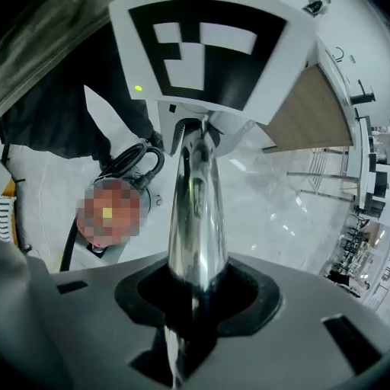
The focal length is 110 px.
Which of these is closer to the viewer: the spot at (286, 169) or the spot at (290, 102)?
The spot at (290, 102).
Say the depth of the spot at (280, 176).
1055mm.
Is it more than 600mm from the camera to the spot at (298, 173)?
Yes.
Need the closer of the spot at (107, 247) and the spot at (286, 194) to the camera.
The spot at (107, 247).
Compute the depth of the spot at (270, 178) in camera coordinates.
1026mm.
